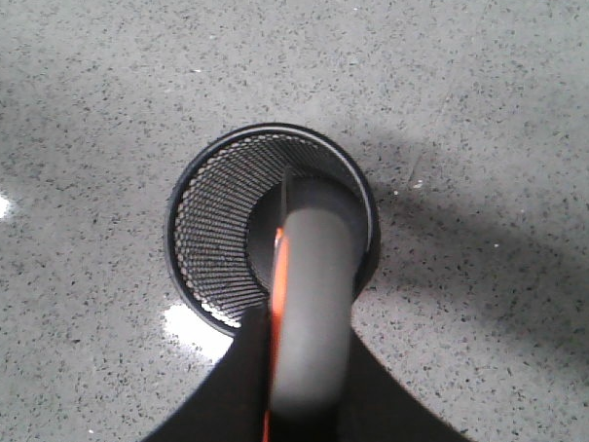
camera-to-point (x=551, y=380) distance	0.251 m.
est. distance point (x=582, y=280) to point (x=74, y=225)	0.307 m.
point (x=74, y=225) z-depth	0.320 m.
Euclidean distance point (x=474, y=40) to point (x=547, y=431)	0.217 m.
